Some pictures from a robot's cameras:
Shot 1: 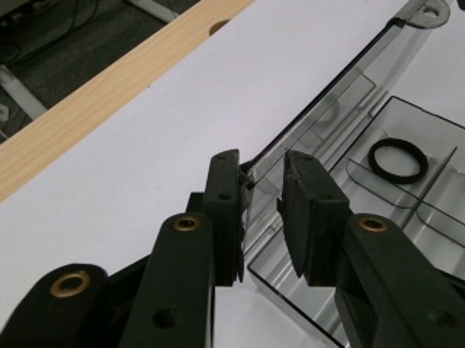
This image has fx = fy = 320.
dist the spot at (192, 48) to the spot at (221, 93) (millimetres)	121
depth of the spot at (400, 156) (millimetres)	269
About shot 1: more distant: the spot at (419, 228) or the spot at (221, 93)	spot at (221, 93)
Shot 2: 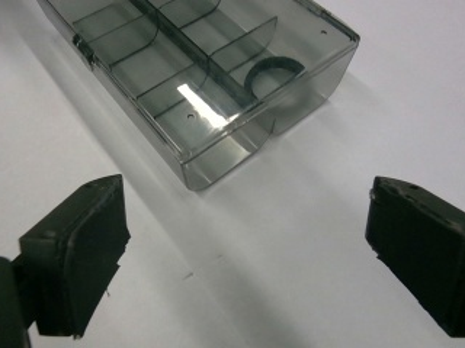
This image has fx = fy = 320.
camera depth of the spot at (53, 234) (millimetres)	62
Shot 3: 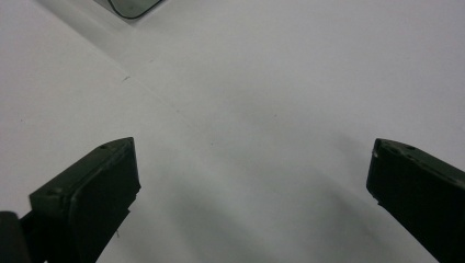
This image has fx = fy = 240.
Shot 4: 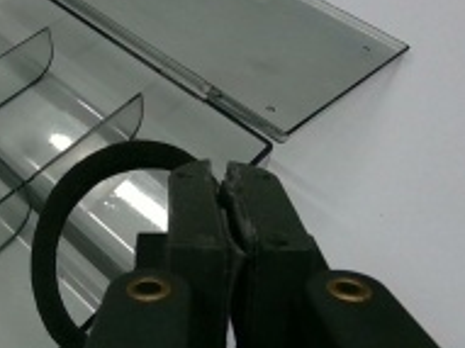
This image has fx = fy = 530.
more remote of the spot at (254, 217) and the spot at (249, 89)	spot at (249, 89)
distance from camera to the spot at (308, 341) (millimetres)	73
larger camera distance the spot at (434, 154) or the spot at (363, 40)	spot at (363, 40)
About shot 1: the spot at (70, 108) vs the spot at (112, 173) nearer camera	spot at (112, 173)
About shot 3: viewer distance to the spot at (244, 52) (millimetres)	150
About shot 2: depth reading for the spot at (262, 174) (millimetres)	190
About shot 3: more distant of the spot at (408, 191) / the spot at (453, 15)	spot at (453, 15)
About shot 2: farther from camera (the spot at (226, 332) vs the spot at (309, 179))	spot at (309, 179)
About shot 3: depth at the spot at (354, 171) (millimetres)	115
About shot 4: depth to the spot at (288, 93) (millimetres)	253
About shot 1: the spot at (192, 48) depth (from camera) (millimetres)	419
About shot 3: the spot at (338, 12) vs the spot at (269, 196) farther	spot at (338, 12)
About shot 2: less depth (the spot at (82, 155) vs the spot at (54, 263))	spot at (54, 263)
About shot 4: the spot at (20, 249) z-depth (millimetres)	194
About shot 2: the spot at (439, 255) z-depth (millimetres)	73
